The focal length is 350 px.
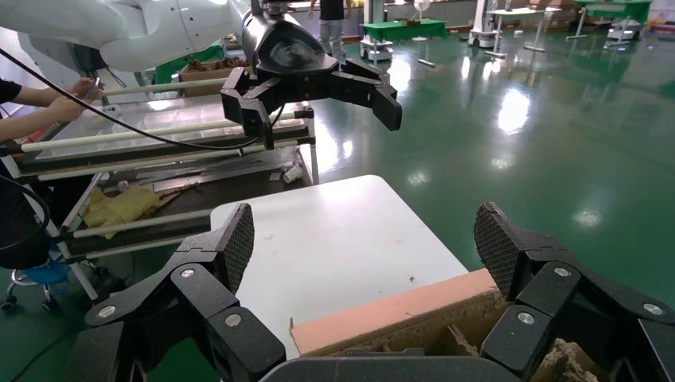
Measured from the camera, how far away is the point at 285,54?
0.349 metres
